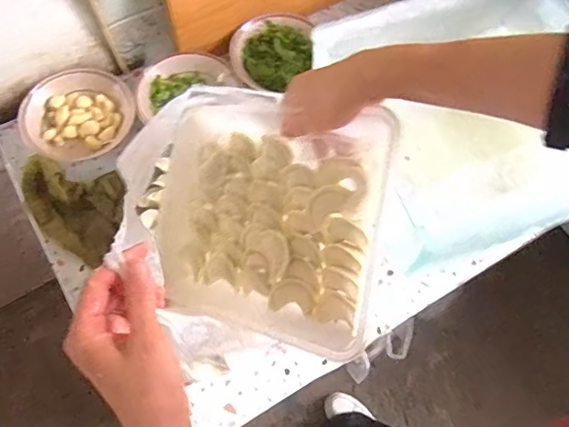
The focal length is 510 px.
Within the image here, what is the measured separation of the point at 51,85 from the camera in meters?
0.797

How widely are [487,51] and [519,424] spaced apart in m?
1.382

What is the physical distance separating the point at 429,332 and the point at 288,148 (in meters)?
1.099

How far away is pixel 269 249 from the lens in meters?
0.533

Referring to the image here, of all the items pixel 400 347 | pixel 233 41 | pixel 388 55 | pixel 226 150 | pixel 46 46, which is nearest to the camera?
pixel 388 55

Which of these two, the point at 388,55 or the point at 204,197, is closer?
the point at 388,55

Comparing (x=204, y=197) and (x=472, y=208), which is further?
(x=472, y=208)

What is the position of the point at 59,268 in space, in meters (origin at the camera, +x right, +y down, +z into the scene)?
(-0.324, 0.079, 0.728)

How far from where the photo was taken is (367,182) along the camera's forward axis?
1.571 ft

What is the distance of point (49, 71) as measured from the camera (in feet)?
2.608

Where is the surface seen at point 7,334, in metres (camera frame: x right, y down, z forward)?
(-0.773, 0.337, 1.411)

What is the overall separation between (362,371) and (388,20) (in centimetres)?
88.0

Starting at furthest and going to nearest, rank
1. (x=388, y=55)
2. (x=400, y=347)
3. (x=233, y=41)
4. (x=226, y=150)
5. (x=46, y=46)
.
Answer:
(x=400, y=347), (x=233, y=41), (x=46, y=46), (x=226, y=150), (x=388, y=55)

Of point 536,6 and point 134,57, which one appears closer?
point 536,6

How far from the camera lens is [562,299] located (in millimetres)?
1536

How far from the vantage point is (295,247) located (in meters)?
0.517

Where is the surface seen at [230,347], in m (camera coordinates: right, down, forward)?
(-0.051, 0.125, 0.476)

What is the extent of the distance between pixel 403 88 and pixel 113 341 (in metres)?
0.298

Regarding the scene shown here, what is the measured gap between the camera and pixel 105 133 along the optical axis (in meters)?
0.798

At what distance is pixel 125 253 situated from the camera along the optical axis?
371 mm

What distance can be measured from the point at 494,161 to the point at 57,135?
26.24 inches

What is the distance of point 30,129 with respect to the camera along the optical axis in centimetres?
76.5

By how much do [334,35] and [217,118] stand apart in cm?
20.3
